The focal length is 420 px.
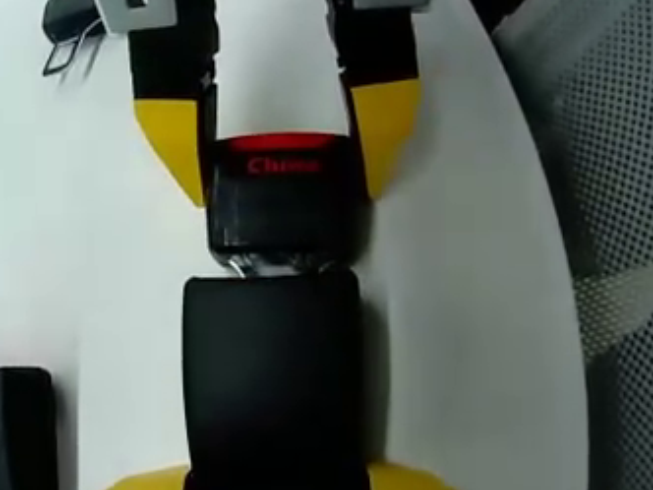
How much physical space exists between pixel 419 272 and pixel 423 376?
0.037 metres

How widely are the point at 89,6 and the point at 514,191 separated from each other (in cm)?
24.1

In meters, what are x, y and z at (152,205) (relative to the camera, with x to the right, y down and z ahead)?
(-0.069, -0.016, 0.156)

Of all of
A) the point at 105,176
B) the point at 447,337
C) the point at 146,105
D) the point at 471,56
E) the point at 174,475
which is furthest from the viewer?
the point at 471,56

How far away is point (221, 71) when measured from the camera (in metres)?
0.180

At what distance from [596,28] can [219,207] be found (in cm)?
18.3

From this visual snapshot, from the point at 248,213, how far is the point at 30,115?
154mm

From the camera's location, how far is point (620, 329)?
14.1 centimetres

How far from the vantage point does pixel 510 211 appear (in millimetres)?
155

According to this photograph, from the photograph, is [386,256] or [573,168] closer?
[386,256]

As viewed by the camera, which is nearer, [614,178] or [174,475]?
[174,475]

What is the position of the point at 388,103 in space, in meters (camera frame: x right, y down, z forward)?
(0.019, -0.043, 0.120)

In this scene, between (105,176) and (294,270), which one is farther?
(105,176)

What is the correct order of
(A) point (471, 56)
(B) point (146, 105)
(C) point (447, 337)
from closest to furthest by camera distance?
(B) point (146, 105), (C) point (447, 337), (A) point (471, 56)

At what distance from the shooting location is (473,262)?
0.148 meters

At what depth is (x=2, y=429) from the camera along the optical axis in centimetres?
9.7

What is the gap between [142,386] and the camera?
0.131 metres

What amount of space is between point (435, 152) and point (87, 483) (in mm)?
188

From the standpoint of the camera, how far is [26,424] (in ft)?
0.353

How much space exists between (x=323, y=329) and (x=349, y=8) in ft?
0.291

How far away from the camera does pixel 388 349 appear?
0.137 m

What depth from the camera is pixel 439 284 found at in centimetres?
14.5

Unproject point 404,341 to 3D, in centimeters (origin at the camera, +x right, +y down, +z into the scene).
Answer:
(2.7, 3.2, 13.8)
